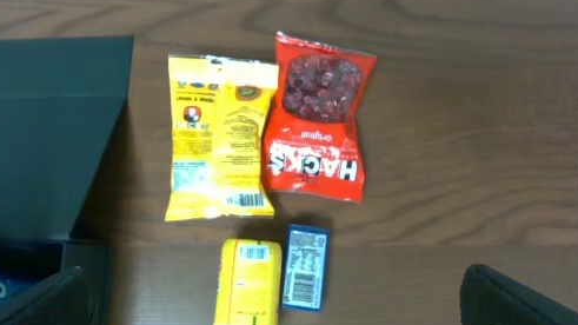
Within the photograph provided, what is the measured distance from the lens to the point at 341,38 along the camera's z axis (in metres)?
0.44

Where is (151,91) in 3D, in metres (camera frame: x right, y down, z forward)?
(-0.159, -0.082, 0.431)

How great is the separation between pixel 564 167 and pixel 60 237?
491 mm

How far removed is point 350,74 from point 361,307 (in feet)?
0.77

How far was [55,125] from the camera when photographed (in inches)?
15.73

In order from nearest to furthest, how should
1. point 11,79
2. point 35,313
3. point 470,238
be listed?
point 35,313 < point 470,238 < point 11,79

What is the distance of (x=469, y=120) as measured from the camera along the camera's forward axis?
1.376 feet

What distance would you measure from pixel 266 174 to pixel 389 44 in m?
0.21

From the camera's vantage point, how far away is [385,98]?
42.6 cm

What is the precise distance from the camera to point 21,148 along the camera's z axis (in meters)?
0.38

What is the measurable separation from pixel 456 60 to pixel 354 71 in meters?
0.12

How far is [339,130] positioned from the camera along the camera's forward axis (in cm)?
38.1

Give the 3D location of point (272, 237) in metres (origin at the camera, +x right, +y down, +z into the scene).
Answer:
(-0.017, 0.076, 0.392)

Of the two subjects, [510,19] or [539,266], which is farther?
[510,19]

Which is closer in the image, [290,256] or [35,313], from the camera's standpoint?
[35,313]

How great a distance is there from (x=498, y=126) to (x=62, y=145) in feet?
1.51

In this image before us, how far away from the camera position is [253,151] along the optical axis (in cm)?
37.3

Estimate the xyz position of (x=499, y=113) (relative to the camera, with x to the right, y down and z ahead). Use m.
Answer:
(0.227, -0.053, 0.421)

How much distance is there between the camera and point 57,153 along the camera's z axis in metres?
0.37

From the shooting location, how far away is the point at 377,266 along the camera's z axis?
38.5 cm

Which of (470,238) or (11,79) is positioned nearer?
(470,238)

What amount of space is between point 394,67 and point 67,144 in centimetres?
36.3

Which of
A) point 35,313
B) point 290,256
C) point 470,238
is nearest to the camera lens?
point 35,313
